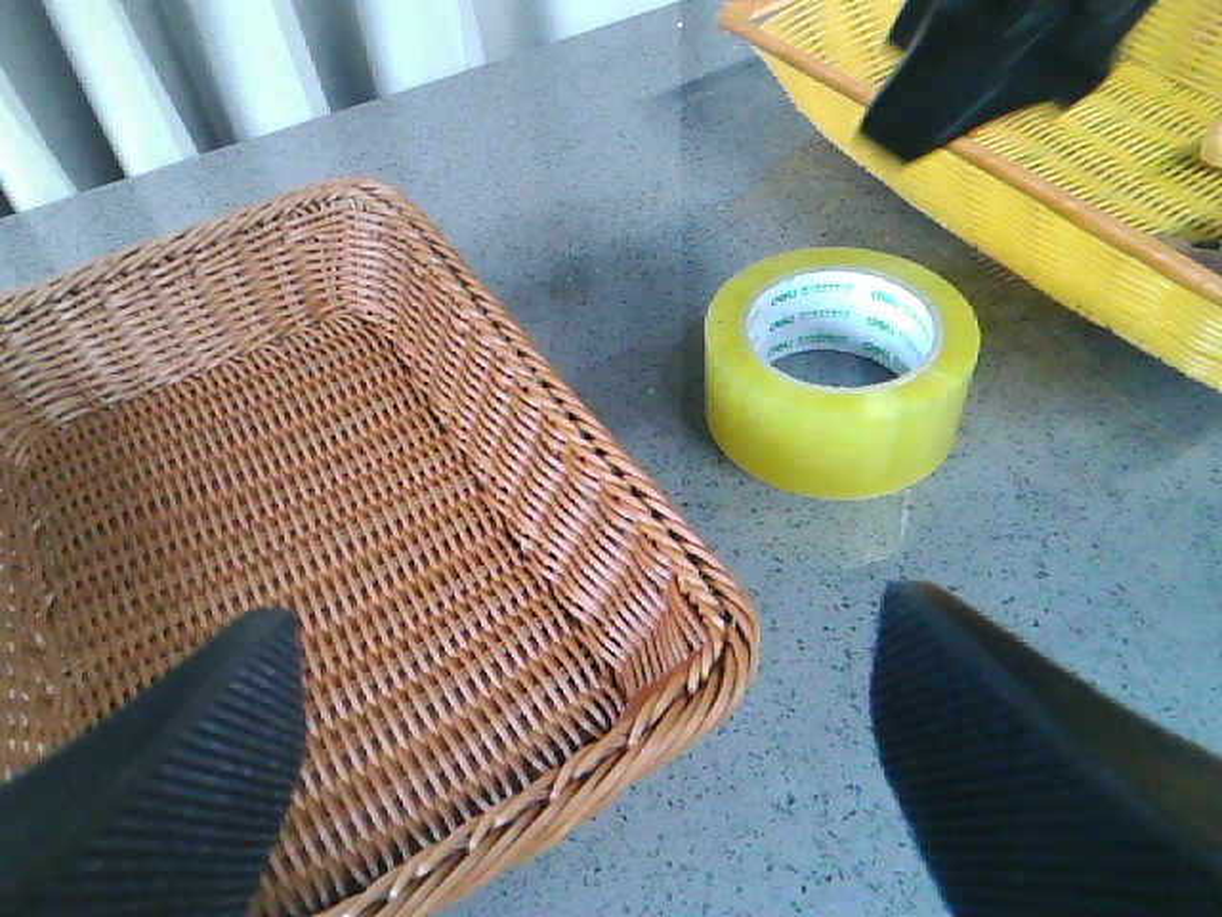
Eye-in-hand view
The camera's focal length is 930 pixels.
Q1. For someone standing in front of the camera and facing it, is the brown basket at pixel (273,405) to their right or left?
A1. Right

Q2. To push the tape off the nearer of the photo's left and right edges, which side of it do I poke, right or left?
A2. Left

